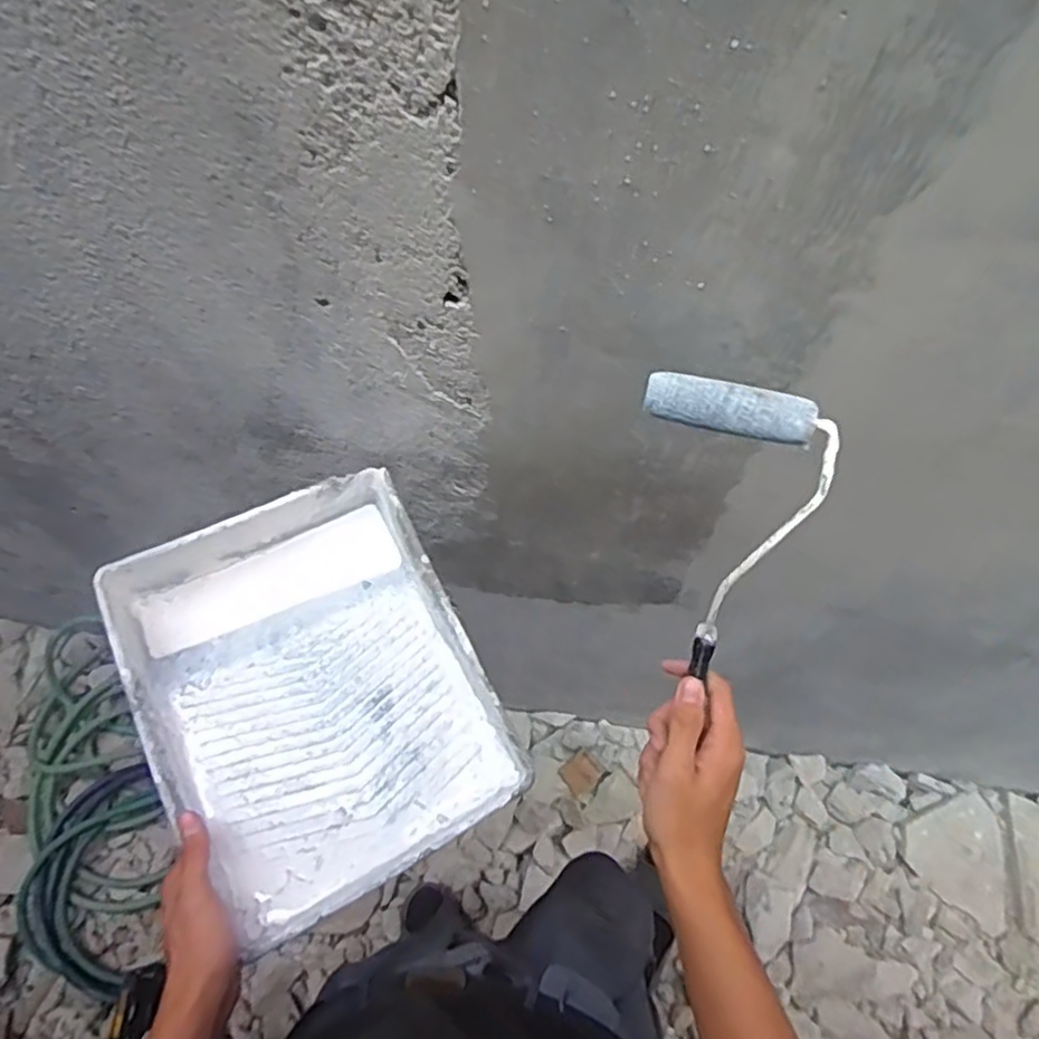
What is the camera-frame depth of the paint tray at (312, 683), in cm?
67.3
